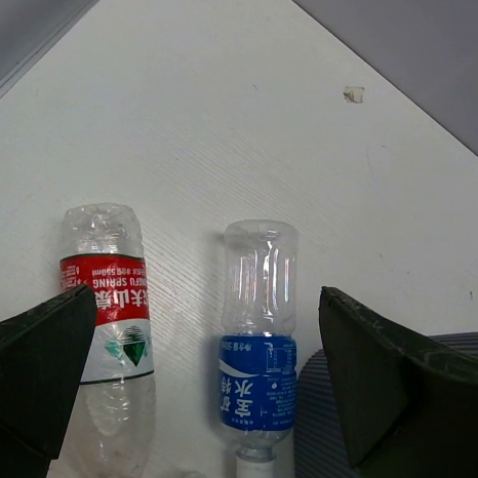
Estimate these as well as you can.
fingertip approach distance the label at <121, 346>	4.1 cm
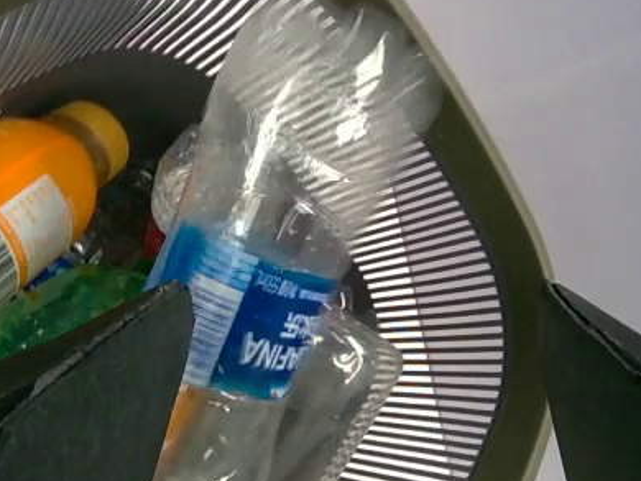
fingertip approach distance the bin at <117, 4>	11.8 cm
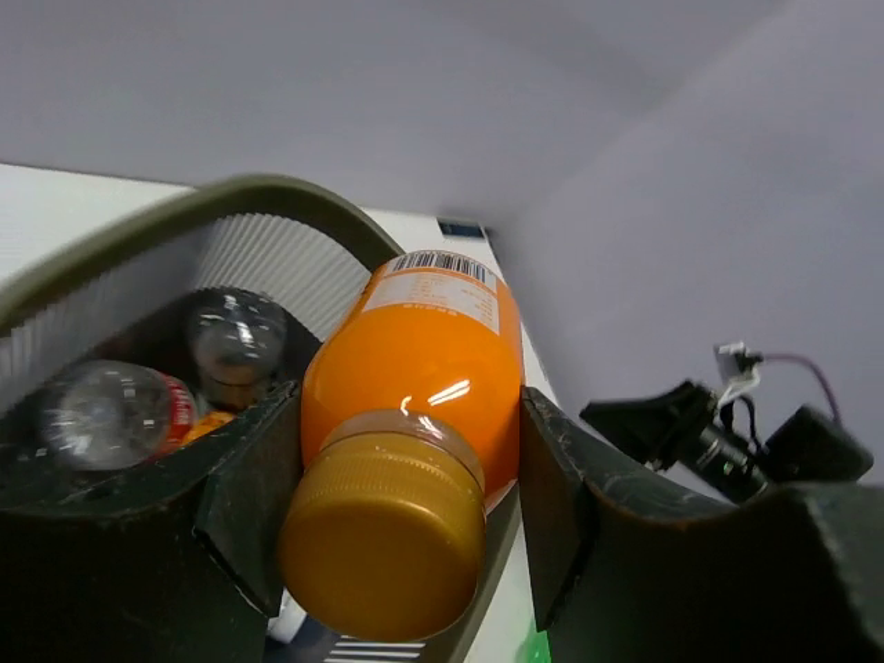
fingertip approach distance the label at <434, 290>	2.2 cm
